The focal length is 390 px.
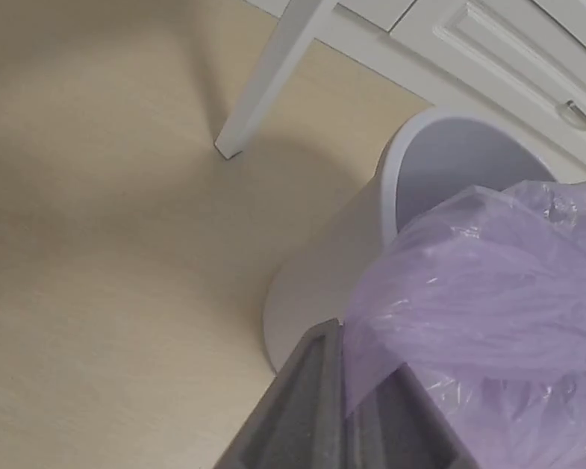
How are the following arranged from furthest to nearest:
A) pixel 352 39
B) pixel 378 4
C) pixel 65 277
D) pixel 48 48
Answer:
pixel 352 39
pixel 378 4
pixel 48 48
pixel 65 277

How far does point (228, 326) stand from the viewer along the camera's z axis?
1.225 feet

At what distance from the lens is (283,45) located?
0.283 meters

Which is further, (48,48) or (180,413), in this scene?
(48,48)

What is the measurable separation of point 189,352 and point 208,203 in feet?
0.488

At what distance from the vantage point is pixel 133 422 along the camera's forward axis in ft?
1.022

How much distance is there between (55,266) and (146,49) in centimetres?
27.8

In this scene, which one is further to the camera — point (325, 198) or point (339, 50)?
point (339, 50)

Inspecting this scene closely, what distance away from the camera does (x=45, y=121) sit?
35.5 cm

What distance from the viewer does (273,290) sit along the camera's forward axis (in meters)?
0.373

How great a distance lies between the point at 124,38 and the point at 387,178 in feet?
1.342

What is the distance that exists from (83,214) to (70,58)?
19.1 cm

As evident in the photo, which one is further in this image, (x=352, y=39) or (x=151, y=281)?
(x=352, y=39)

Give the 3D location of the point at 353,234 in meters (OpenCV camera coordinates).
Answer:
(0.034, 0.000, 0.219)

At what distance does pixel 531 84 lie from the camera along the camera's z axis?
542 mm

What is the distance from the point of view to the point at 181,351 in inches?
13.68

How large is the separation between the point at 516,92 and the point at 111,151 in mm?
626

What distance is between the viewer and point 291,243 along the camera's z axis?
431 millimetres

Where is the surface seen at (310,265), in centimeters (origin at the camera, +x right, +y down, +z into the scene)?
(1.2, 2.3, 28.9)

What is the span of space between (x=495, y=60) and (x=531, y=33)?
7.5cm

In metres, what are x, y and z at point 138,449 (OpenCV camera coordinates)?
(-0.128, 0.181, 0.305)

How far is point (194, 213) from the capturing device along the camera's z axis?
0.396 meters

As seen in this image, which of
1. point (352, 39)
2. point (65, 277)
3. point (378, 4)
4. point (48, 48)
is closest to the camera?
point (65, 277)
